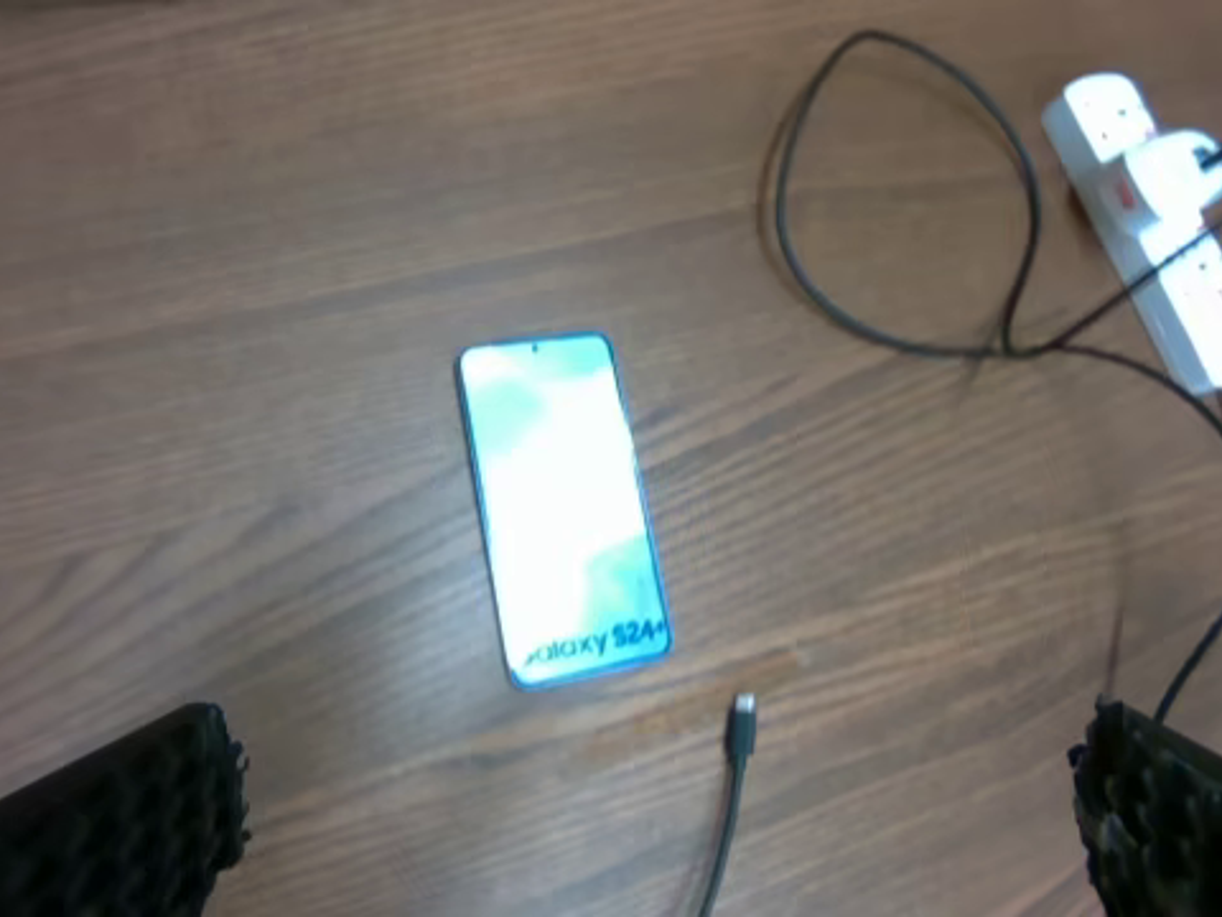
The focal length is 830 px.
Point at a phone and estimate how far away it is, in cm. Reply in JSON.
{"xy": [574, 571], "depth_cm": 37.8}
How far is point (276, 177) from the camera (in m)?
0.391
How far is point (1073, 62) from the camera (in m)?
0.549
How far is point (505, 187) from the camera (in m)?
0.421
